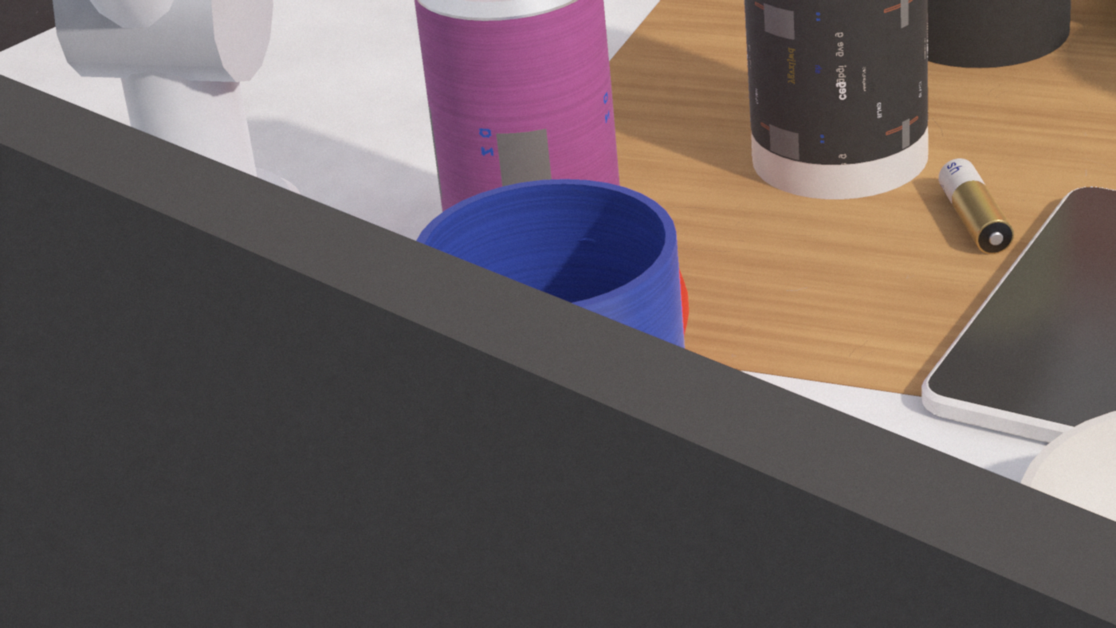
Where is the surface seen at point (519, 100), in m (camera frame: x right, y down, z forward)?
(-0.013, -0.074, 0.788)

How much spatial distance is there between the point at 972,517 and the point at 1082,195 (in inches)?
21.35

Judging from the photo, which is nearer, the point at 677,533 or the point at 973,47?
the point at 677,533

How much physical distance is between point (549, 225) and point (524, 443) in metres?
0.300

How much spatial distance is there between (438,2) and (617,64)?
23.2 cm

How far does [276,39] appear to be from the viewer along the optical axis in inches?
41.77

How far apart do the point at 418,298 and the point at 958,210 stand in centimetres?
48.7

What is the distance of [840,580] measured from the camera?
34.7cm

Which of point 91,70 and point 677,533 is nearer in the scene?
point 677,533

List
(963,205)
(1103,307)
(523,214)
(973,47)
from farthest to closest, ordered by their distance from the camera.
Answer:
(973,47), (963,205), (1103,307), (523,214)

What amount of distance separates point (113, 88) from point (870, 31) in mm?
364

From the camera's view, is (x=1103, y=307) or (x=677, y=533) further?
(x=1103, y=307)

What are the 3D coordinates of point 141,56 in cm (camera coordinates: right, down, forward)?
(-14.4, -8.9, 79.5)

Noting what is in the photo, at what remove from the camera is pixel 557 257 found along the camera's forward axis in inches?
27.17

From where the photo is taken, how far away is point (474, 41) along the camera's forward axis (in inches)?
30.66

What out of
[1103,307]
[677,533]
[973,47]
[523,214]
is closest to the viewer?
[677,533]

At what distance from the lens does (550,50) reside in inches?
30.77

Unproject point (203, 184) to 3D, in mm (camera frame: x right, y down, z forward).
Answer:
(-69, -25, 445)

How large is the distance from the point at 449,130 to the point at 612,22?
0.255m

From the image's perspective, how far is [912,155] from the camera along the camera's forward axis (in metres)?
0.888

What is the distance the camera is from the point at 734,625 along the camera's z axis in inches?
14.60

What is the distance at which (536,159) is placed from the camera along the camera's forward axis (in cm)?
80.1

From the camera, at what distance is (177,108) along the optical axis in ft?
2.658
